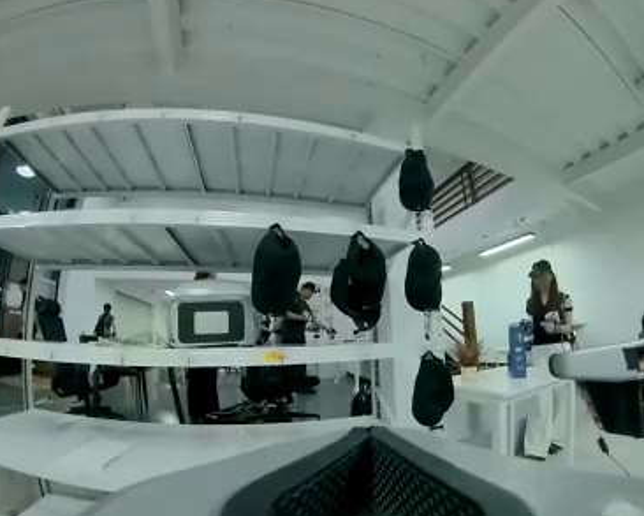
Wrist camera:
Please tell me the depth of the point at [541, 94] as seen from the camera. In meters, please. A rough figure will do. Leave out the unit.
1.63
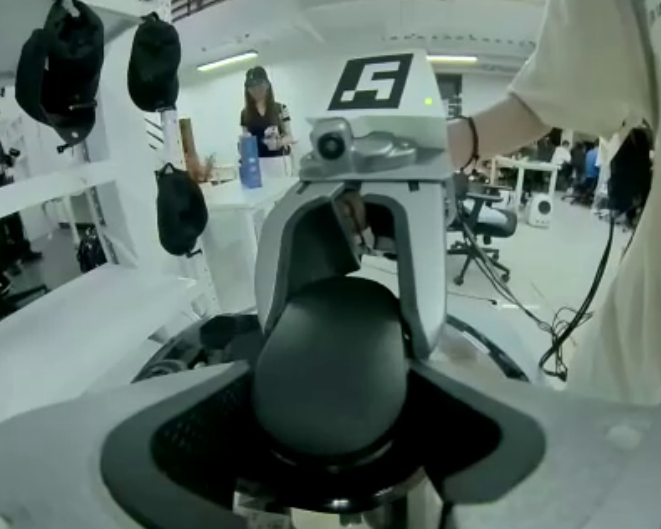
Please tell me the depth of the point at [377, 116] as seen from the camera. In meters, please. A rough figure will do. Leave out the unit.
0.13
